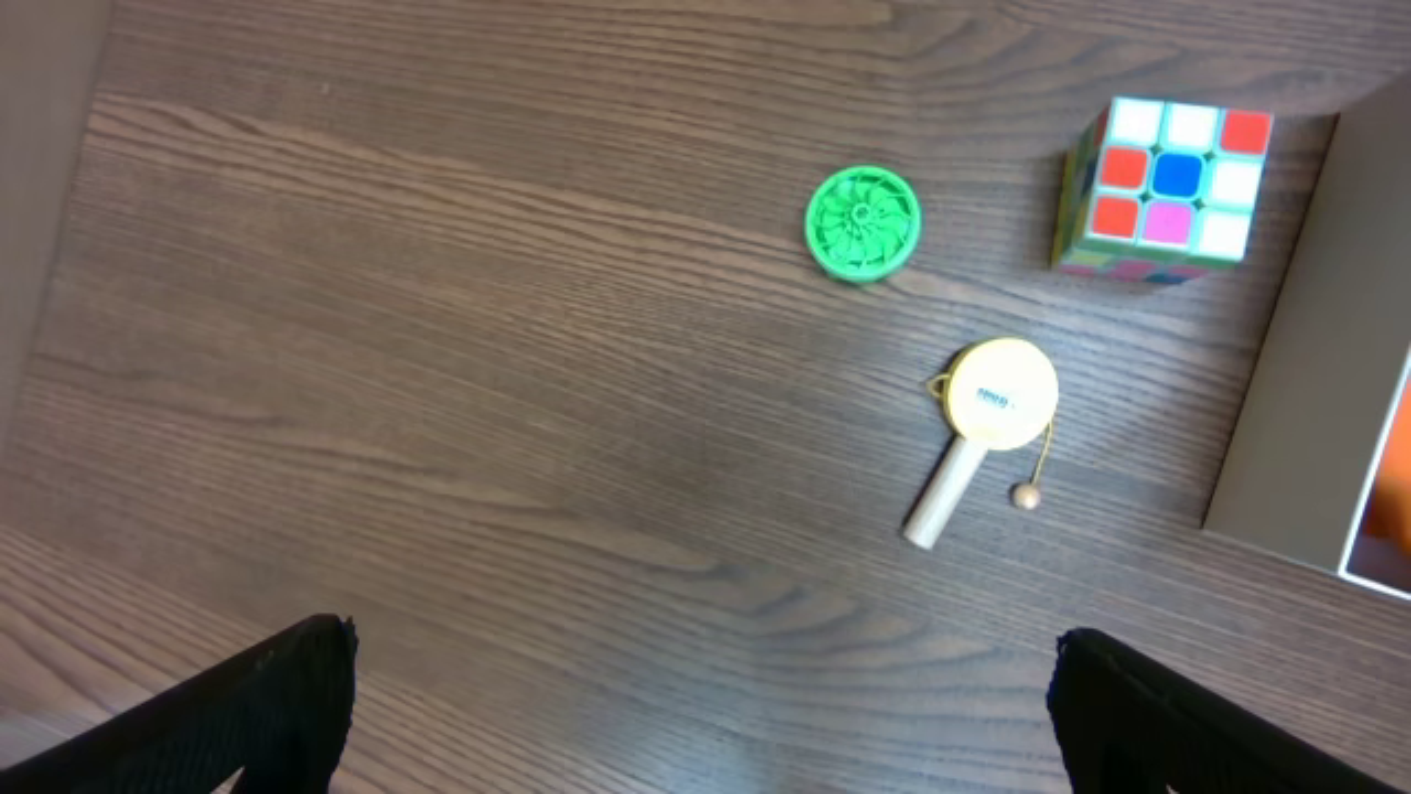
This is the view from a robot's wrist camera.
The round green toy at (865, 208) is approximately 5 centimeters in width.
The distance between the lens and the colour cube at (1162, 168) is 27 centimeters.
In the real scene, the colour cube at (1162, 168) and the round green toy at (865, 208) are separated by 11 centimeters, point to point.
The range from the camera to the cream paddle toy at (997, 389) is 32 centimeters.
